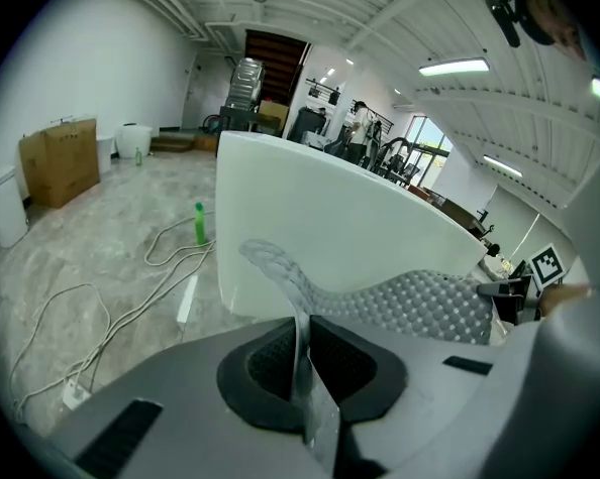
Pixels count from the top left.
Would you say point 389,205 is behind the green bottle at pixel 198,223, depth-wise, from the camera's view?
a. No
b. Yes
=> a.
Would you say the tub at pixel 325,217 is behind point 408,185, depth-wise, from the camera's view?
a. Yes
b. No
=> b.
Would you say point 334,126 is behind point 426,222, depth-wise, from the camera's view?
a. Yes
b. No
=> a.
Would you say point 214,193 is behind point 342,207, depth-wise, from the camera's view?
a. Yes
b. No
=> a.
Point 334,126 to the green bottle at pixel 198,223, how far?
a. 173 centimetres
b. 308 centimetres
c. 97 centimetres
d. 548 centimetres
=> b.
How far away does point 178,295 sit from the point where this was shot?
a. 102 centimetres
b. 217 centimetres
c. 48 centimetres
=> c.
